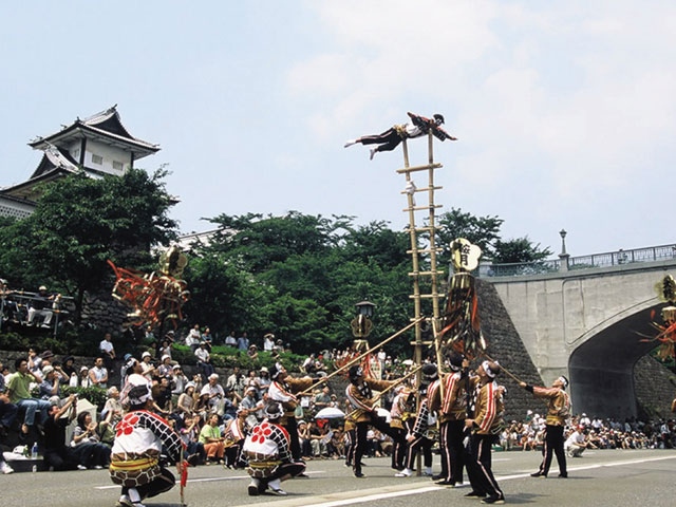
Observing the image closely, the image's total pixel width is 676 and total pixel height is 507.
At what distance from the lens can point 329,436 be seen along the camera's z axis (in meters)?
20.4

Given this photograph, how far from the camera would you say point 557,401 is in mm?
12305

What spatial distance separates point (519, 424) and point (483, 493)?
24449 mm

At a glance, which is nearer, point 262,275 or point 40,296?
point 40,296

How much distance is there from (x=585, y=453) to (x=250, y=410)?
13.7 meters

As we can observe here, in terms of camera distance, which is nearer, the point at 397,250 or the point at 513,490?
the point at 513,490

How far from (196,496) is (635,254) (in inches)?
1301

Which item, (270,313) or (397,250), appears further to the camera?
(397,250)

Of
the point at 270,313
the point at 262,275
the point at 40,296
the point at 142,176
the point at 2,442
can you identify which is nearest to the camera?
the point at 2,442

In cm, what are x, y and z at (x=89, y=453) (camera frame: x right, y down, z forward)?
(-459, 369, 1359)

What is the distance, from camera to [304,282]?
1585 inches

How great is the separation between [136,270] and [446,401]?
647 inches

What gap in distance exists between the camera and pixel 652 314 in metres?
36.8

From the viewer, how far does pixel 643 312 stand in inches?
1441

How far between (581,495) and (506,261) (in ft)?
148

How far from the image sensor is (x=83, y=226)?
24.7 metres

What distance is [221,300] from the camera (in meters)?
30.2

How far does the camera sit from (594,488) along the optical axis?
10.6 metres

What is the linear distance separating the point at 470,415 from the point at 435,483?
1.22 m

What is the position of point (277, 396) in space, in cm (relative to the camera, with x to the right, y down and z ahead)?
(-90, 211, 1088)

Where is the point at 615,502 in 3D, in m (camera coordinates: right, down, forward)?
(3.41, 3.06, 9.07)

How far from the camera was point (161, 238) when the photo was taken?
26.2 m

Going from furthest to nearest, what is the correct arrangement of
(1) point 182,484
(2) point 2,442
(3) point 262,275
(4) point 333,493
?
(3) point 262,275, (2) point 2,442, (4) point 333,493, (1) point 182,484
